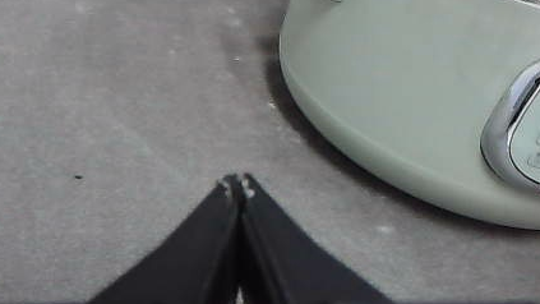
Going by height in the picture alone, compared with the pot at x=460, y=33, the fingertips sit lower.
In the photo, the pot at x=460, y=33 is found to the right of the gripper.
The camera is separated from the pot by 26.4 cm.
